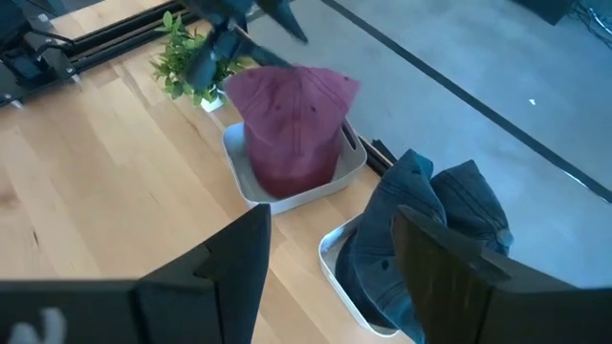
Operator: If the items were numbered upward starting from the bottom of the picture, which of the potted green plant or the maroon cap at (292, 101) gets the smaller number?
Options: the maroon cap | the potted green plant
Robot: the maroon cap
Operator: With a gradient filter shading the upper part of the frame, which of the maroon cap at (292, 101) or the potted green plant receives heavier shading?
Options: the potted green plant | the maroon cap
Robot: the potted green plant
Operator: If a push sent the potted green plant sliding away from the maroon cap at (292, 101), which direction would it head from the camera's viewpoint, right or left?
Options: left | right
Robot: left
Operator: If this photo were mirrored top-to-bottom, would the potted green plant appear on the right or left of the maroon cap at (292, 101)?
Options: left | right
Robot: left
